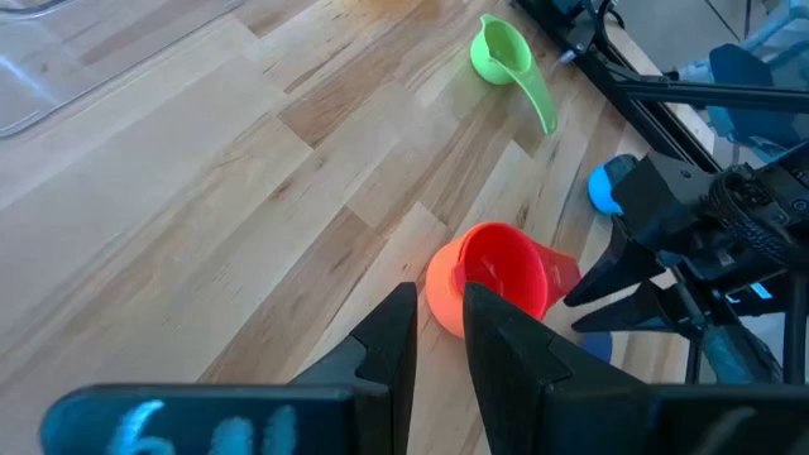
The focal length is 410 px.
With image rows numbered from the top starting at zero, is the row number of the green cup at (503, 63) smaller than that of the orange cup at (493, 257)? yes
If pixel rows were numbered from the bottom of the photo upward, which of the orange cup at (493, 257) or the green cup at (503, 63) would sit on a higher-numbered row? the green cup
